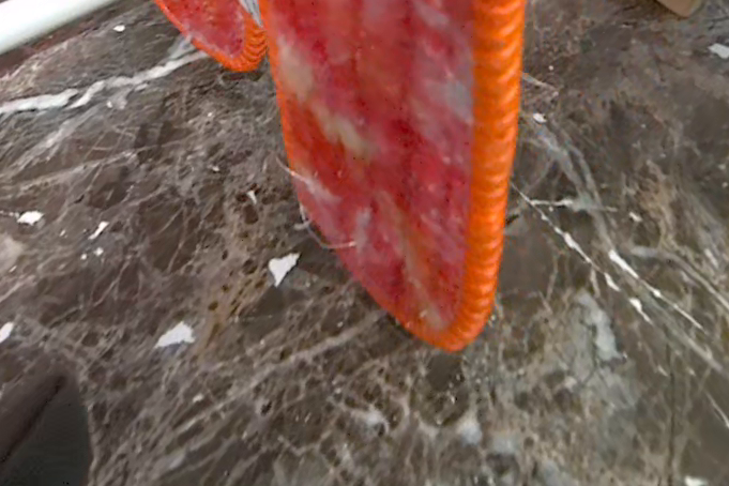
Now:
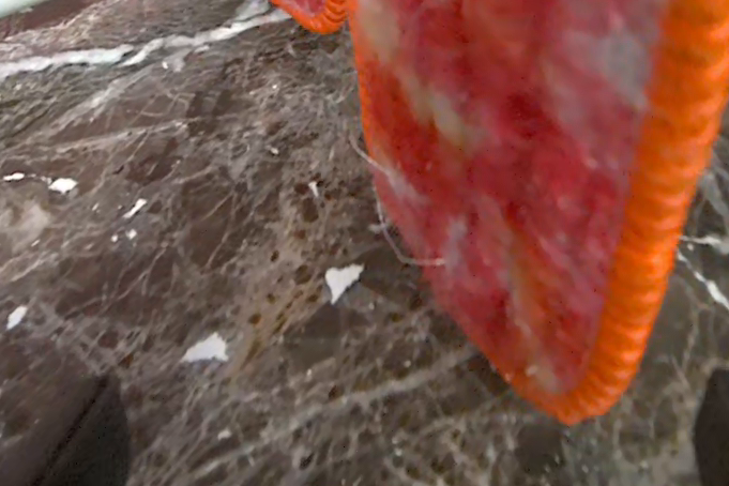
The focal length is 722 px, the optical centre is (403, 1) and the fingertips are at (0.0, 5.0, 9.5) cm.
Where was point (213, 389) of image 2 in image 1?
[185, 365]
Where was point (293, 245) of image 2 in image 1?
[239, 244]
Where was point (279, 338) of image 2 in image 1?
[235, 318]
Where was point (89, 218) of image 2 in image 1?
[58, 243]
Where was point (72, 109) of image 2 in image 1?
[28, 151]
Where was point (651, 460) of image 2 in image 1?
[525, 368]
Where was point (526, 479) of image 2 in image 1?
[435, 394]
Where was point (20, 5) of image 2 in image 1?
out of view
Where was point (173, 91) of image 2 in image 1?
[120, 126]
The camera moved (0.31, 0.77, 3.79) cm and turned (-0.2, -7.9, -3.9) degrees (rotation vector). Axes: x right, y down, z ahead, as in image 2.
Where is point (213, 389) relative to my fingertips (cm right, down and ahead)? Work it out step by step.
Match in image 1: (185, 365)
Lens distortion: small
Without the rotation = (185, 365) rotated by (0.2, 7.9, 3.9) degrees = (267, 338)
Parallax in x = 267 - 213 = 54 px
Pixels from centre = 267 - 403 = -136 px
Depth = (focal length · move right - pixels from centre · move ahead) / parallax = (722 · 0.31 - (-136) · 3.79) / 54 = (223.82 - (-515.44)) / 54 = 739.26 / 54 = 13.7 cm
Right of the camera ≈ -3.6 cm
Down from the camera ≈ 6.9 cm
Offset = (right, down, depth) - fingertips = (-3.6, 6.9, 13.7) - (0.0, 5.0, 9.5) = (-3.6, 1.9, 4.2) cm
If I closed now, would that point be between the fingertips? no
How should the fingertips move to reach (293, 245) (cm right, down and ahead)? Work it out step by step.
Match in image 1: (239, 244)
Lens distortion: small
Without the rotation = (239, 244) rotated by (0.2, 7.9, 3.9) degrees = (326, 228)
Parallax in x = 326 - 293 = 33 px
Pixels from centre = 326 - 403 = -77 px
Depth = (focal length · move right - pixels from centre · move ahead) / parallax = (722 · 0.31 - (-77) · 3.79) / 33 = (223.82 - (-291.83)) / 33 = 515.65 / 33 = 15.6 cm
Right of the camera ≈ -2.4 cm
Down from the camera ≈ 4.9 cm
Offset = (right, down, depth) - fingertips = (-2.4, 4.9, 15.6) - (0.0, 5.0, 9.5) = (-2.4, -0.1, 6.1) cm
If I closed now, would that point be between the fingertips? no
